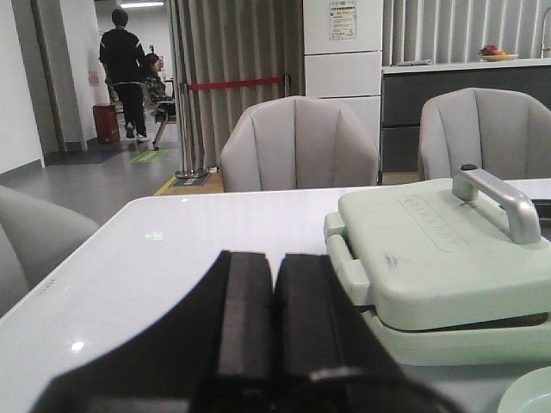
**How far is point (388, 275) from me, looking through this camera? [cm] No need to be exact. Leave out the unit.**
36

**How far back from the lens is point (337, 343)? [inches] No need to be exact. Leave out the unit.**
3

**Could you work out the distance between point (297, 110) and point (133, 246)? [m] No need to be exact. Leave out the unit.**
0.85

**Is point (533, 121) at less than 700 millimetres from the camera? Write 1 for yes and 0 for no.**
0

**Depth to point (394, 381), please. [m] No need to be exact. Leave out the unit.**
0.07

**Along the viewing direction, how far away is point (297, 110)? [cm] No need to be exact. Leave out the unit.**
141

